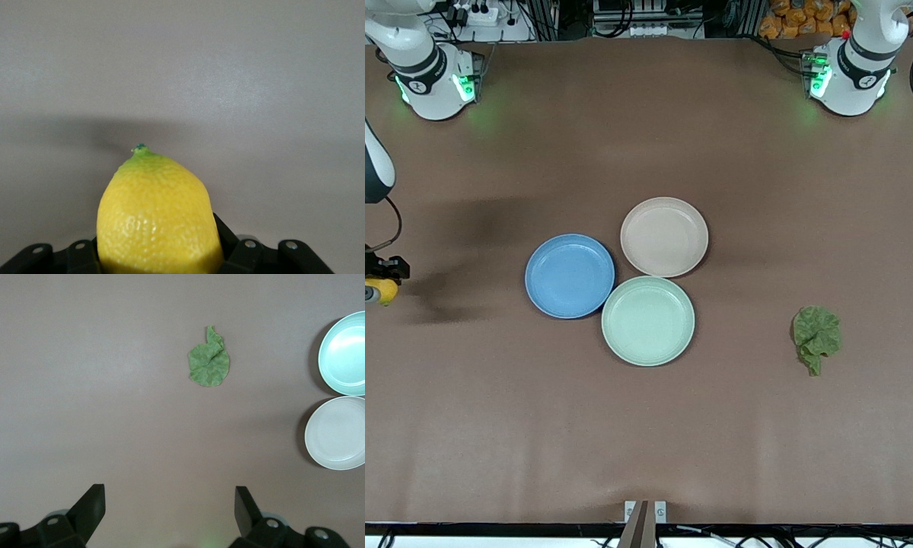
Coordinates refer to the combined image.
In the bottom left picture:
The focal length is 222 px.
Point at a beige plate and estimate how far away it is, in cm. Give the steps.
Position in the image: (336, 434)
Opposite edges: (335, 398), (335, 469)
Size in pixels = 469 - 398 = 71 px
Real size ≈ 19.1 cm
Distance = focal length * real size / size in pixels = 222 * 19.1 / 71 = 59.7 cm
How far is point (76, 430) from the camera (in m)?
0.63
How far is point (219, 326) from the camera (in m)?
0.56
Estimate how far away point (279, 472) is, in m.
0.62
